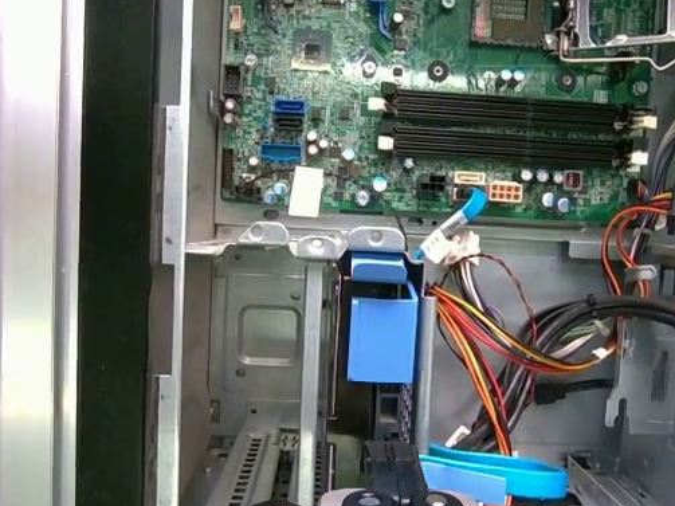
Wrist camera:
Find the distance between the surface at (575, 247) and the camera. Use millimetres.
~311 millimetres
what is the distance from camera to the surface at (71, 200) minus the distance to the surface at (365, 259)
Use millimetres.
~157 millimetres
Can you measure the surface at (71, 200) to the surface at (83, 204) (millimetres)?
~196 millimetres
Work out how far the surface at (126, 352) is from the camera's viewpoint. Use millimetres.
~147 millimetres
